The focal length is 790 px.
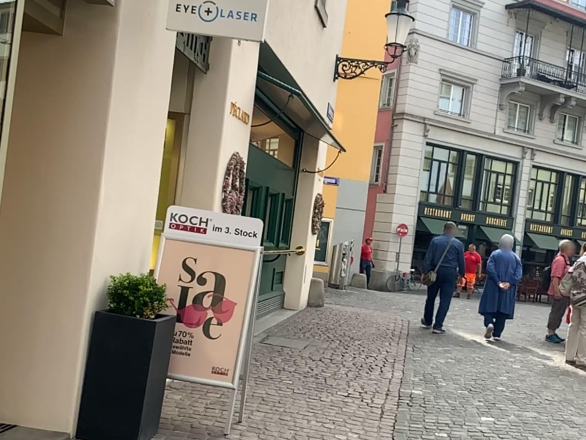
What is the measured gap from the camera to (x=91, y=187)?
4.34m

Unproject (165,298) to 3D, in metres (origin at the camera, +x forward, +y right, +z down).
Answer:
(4.67, -0.74, 0.46)

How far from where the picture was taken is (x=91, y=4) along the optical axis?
4.42m

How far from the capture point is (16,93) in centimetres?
440

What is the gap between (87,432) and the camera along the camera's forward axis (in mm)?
4337

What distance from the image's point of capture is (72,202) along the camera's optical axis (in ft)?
14.3

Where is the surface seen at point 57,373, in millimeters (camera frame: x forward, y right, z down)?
(4364, -1274, 832)

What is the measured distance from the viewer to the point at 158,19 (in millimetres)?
4812

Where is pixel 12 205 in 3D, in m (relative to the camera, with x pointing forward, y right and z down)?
(4.45, -1.53, -0.08)

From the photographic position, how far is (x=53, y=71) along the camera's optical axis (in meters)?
4.43

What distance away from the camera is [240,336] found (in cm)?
495

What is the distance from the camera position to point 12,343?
4405 mm
